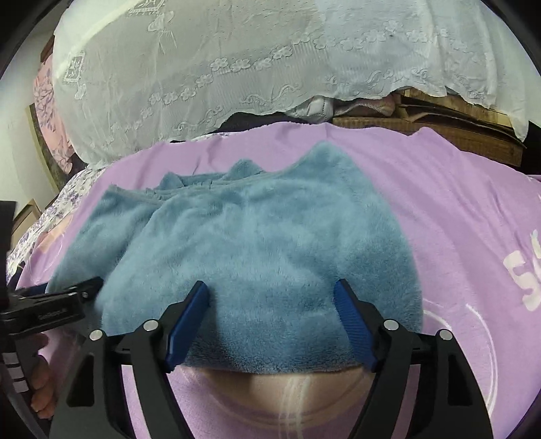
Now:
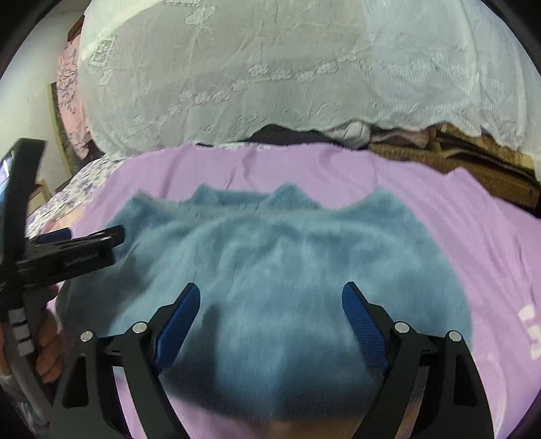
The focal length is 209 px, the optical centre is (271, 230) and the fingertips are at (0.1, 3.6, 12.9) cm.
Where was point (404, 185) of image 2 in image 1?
[357, 145]
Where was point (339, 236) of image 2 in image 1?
[280, 193]
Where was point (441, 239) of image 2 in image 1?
[397, 189]
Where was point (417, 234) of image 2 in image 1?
[351, 179]
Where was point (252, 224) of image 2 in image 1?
[203, 195]
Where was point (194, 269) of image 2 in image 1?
[152, 239]
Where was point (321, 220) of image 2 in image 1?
[263, 182]
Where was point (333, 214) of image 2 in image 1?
[276, 175]
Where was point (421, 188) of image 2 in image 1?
[376, 147]
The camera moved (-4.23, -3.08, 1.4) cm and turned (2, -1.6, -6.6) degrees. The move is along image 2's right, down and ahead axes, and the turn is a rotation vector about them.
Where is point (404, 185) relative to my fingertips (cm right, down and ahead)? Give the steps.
Same point in image 1: (357, 145)
Lens distortion: too large to triangulate
Depth by eye ≈ 23.8 cm
Right of the camera ≈ 18.1 cm
Down from the camera ≈ -6.1 cm
Offset = (right, down, depth) - fingertips = (18.1, -6.1, 23.8) - (0.1, 3.6, 12.9) = (18.0, -9.7, 10.9) cm
Between the fingers? no
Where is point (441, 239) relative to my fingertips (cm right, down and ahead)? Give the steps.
Same point in image 1: (397, 189)
Lens distortion: too large to triangulate
Depth by eye ≈ 17.1 cm
Right of the camera ≈ 18.4 cm
Down from the camera ≈ 1.1 cm
Offset = (right, down, depth) - fingertips = (18.4, 1.1, 17.1) - (0.1, 3.6, 12.9) = (18.3, -2.5, 4.2) cm
Between the fingers? no
